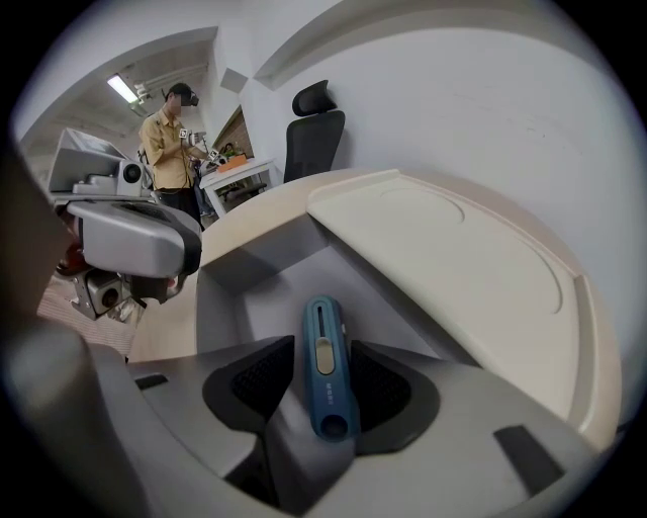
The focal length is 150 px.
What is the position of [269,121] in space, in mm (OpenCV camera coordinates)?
(-459, -1167, 994)

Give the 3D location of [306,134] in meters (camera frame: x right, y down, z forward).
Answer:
(-0.102, -0.763, 0.773)

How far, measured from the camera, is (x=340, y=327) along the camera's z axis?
0.337 feet

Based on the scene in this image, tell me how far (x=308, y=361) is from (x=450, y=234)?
14.2 centimetres

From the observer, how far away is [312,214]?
141mm

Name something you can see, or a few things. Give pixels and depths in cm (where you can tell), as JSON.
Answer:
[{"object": "blue utility knife", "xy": [329, 369], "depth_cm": 8.5}, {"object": "person", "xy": [173, 143]}, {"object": "grey tray", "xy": [264, 284], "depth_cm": 16.3}]

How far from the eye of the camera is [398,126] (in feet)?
1.595

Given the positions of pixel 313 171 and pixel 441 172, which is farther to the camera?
pixel 313 171

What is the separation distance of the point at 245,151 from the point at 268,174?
5.253 ft

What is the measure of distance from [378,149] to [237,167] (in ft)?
3.667

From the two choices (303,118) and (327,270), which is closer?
(327,270)

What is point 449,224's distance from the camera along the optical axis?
10.9 cm

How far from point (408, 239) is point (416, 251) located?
0.042ft

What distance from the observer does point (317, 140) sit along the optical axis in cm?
73.5

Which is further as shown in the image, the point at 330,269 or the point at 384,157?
the point at 384,157

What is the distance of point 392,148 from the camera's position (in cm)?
57.0

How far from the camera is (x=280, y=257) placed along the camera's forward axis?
0.164 m

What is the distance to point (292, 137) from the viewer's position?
85.2cm
